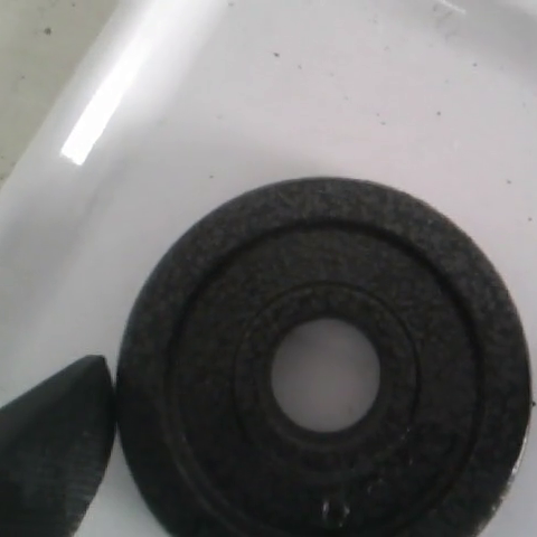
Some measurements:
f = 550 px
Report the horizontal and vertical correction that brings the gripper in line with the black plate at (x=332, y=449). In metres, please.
0.003 meters left / 0.007 meters down.
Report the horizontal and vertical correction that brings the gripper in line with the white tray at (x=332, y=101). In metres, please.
0.004 meters left / 0.056 meters up.
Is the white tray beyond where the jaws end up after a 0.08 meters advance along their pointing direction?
Nope.
